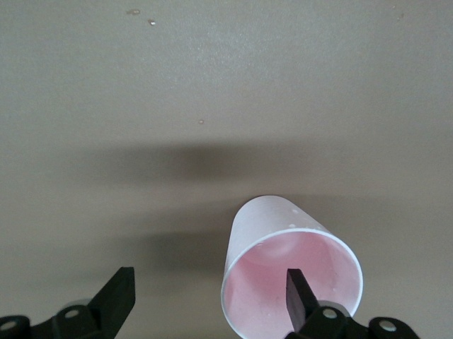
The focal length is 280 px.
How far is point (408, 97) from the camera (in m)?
0.203
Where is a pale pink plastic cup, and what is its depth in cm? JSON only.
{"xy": [335, 279], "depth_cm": 16.3}
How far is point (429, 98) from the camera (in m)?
0.204
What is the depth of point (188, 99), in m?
0.198
